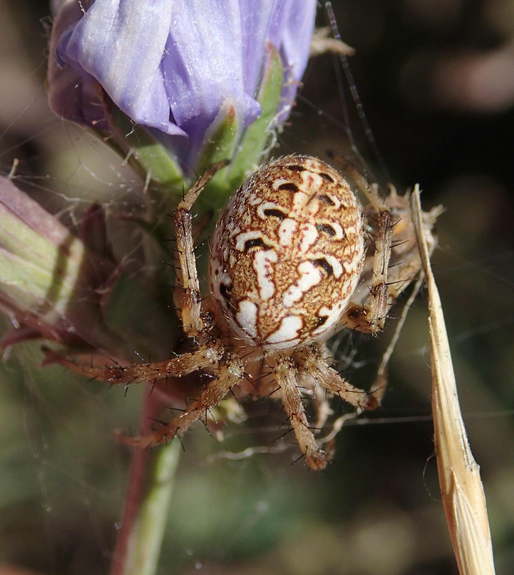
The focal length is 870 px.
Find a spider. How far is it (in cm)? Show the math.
Position in the image: (281, 293)
Edge pixels: (143, 445), (390, 187)
Apparent span = √((390 - 143)² + (445 - 187)²) = 357 px
True span ≈ 1.2 cm
Distance from the camera = focal length × true span / apparent span = 870 × 1.2 / 357 = 2.9 cm
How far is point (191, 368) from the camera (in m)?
0.031
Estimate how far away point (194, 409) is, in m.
0.031
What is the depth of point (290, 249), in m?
0.027
